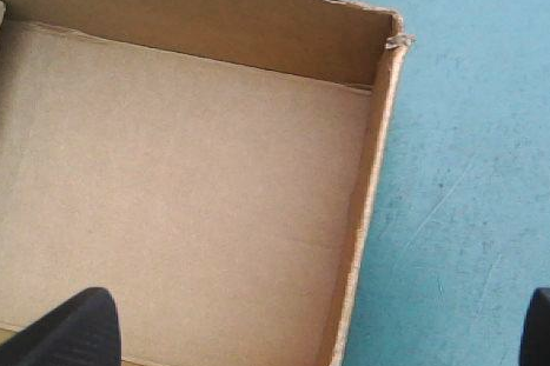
Exercise: find the lateral displacement from the fingertips to the box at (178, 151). Answer in mm. Leave out the unit. Use signs: + is right.

-79

Along the gripper's forward direction, how far do the fingertips have left to the box? Answer in mm. Leave out the unit.

215

